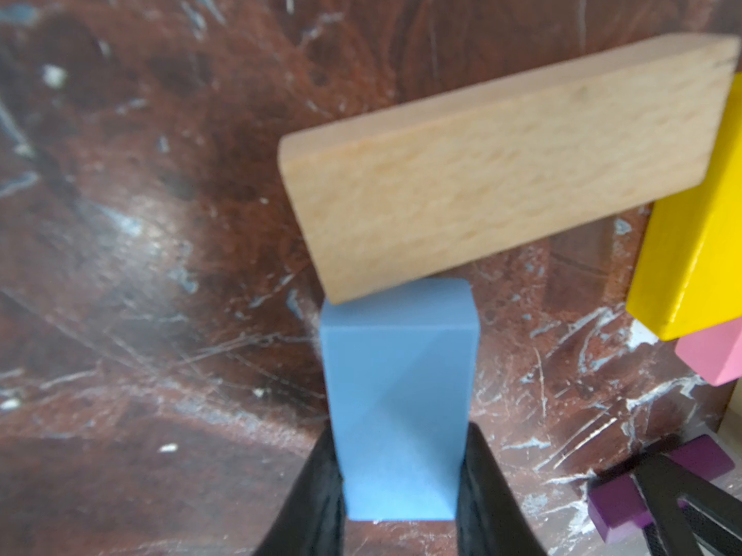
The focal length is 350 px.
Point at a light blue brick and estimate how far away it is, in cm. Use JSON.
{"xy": [399, 338], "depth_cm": 6.4}
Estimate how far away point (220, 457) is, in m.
0.090
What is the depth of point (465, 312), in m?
0.065
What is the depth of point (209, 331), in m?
0.072
